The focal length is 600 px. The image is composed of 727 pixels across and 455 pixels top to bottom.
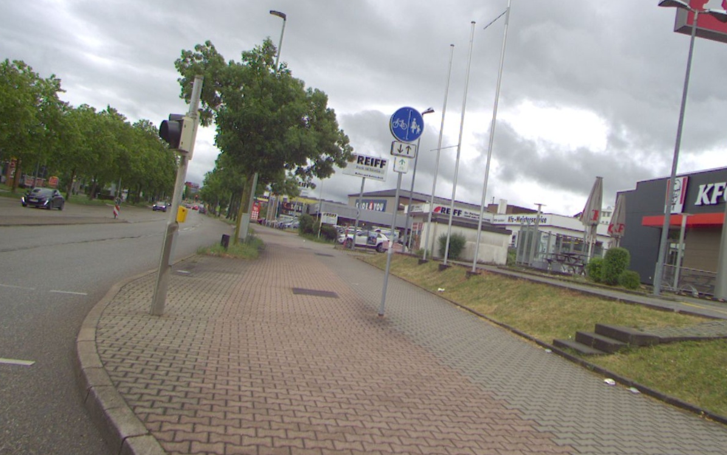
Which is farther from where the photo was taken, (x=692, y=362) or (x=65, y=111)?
(x=65, y=111)

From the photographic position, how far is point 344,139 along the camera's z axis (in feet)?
93.5

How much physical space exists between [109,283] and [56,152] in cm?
6574

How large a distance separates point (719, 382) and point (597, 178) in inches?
805

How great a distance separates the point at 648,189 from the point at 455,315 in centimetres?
2532

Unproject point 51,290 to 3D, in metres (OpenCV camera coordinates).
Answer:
(-4.61, 0.89, 9.14)

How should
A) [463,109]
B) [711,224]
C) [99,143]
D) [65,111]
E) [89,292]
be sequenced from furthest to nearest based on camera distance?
[99,143], [65,111], [711,224], [463,109], [89,292]

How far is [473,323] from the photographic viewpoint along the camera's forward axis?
1096 cm

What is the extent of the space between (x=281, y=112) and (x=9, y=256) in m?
11.1

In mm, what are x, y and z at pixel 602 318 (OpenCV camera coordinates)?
(3944, 1441, 9735)

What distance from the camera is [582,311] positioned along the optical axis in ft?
34.3

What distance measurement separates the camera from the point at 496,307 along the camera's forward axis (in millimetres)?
13007

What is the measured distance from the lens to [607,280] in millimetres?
17269

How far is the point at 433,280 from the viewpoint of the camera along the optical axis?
19318 millimetres

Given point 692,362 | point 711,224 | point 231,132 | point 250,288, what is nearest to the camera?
point 692,362

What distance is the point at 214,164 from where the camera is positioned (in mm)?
53969

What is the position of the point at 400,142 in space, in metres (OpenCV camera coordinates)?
(0.64, -1.40, 10.22)

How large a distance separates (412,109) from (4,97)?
135 feet

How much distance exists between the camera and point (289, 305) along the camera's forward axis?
1013 centimetres

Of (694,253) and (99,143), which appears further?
(99,143)

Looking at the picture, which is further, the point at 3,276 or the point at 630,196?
the point at 630,196

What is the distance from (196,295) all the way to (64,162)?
6651 cm

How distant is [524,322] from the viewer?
1093 cm
